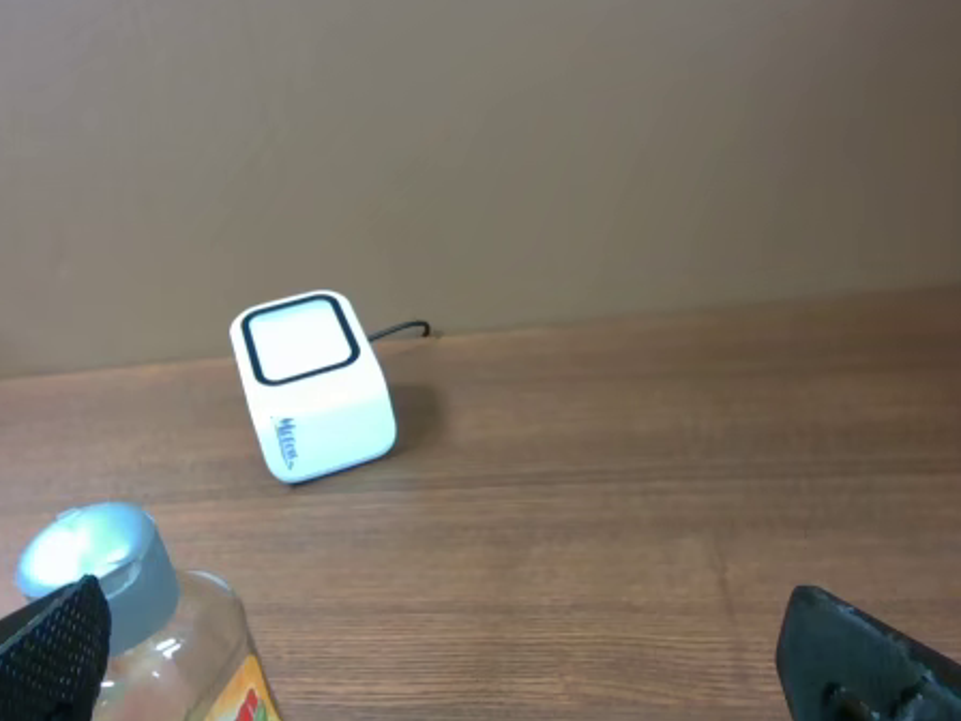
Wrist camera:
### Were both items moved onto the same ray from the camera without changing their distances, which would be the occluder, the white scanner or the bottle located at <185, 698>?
the bottle

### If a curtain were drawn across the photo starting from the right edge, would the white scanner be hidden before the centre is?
no

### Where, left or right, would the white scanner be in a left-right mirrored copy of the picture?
right

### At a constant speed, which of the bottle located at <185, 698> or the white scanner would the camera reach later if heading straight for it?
the white scanner

